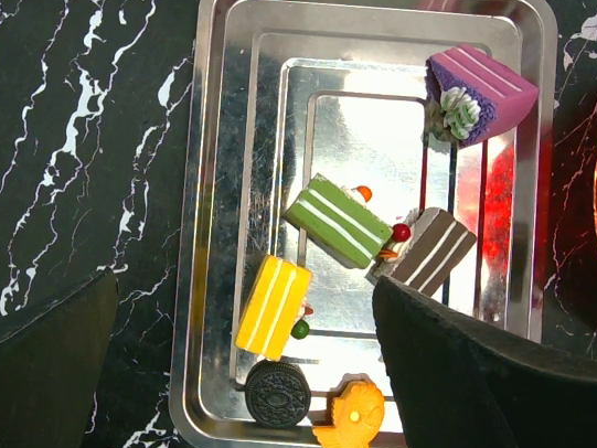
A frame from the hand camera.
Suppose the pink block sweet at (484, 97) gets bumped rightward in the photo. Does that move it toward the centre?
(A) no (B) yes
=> A
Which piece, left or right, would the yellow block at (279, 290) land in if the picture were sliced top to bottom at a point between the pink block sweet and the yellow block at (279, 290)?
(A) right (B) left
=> B
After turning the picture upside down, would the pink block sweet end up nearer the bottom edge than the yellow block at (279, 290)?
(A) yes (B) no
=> A
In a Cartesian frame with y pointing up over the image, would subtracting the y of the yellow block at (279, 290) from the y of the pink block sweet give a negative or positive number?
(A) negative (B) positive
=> B
